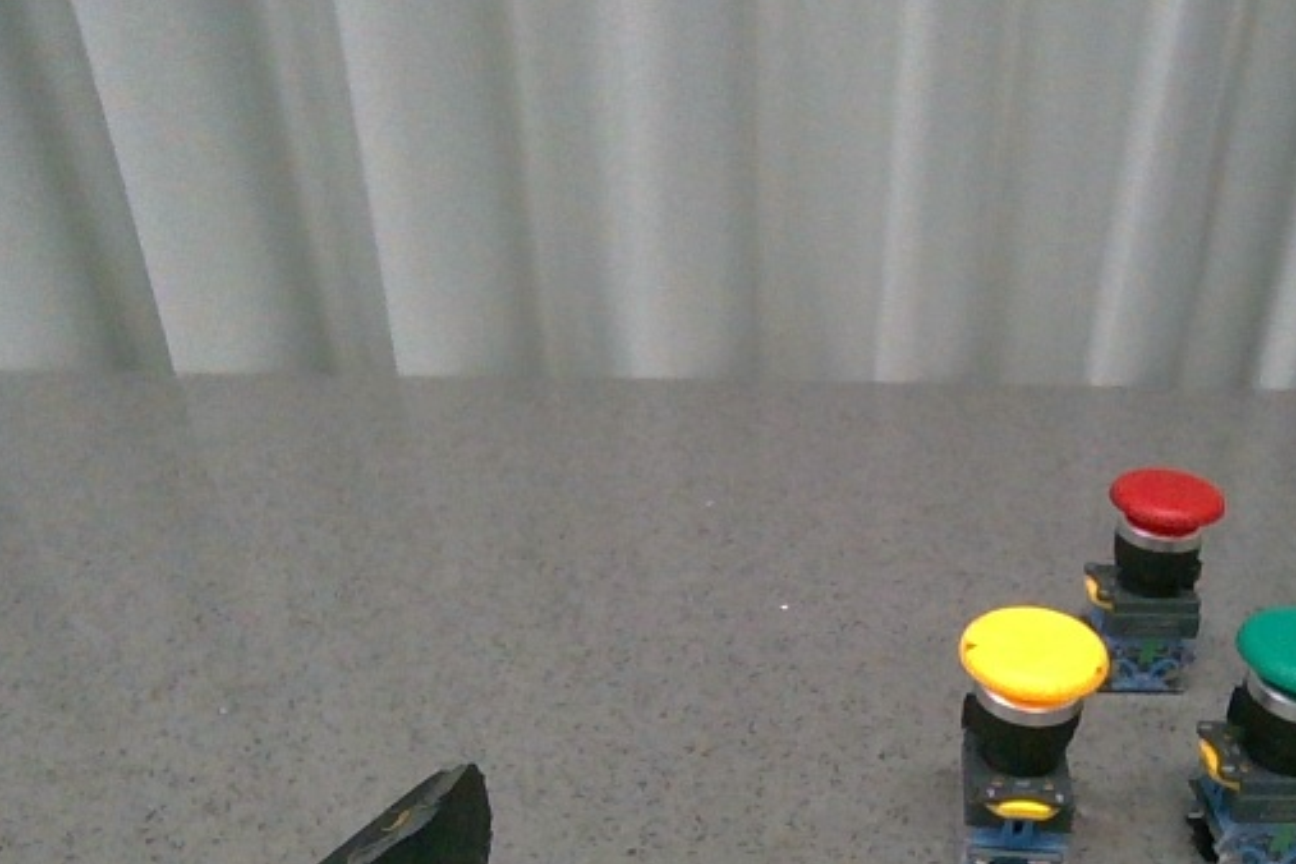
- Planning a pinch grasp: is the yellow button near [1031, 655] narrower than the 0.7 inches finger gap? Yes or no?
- No
